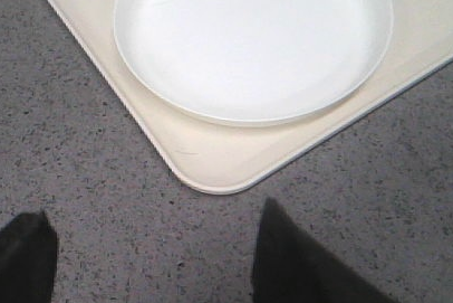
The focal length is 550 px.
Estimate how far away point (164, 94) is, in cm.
35.0
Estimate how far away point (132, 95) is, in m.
0.359
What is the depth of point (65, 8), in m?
0.411
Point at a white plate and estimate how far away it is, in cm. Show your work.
Position in the image: (251, 22)
Opposite edges: (114, 22), (392, 22)
Size in the image = 392 - 114 = 278 px
Physical size ~ 18.2 cm
Depth = focal length * physical size / size in the image = 550 * 18.2 / 278 = 36.0 cm
